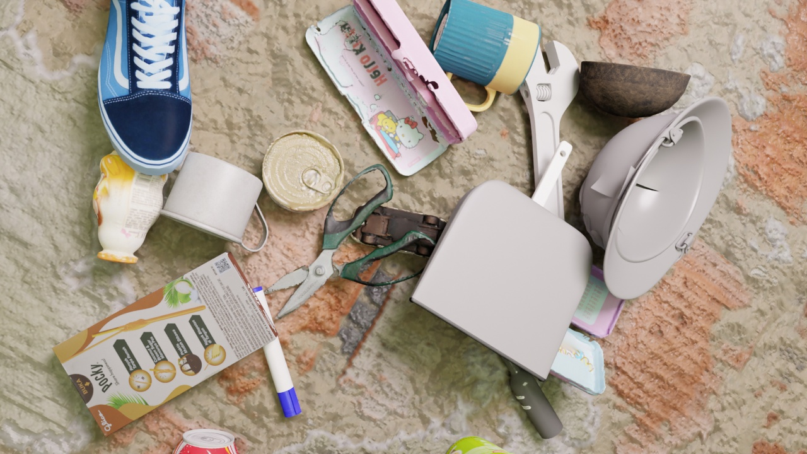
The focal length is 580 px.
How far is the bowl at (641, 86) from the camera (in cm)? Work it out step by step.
Edges: (579, 83), (681, 97)
Real size ~ 12.1 cm
Size in the image = sqrt((681 - 579)**2 + (97 - 83)**2) = 103 px
Depth = focal length * real size / size in the image = 580 * 12.1 / 103 = 68.1 cm
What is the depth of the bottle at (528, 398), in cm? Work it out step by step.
Edges: (502, 357), (549, 438)
Real size ~ 11.1 cm
Size in the image = sqrt((549 - 502)**2 + (438 - 357)**2) = 94 px
Depth = focal length * real size / size in the image = 580 * 11.1 / 94 = 68.5 cm
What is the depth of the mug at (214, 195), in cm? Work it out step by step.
Edges: (170, 190), (268, 231)
Real size ~ 10.9 cm
Size in the image = sqrt((268 - 170)**2 + (231 - 190)**2) = 106 px
Depth = focal length * real size / size in the image = 580 * 10.9 / 106 = 59.6 cm
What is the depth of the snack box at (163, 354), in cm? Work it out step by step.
Edges: (78, 393), (253, 293)
Real size ~ 20.3 cm
Size in the image = sqrt((253 - 78)**2 + (393 - 293)**2) = 202 px
Depth = focal length * real size / size in the image = 580 * 20.3 / 202 = 58.3 cm
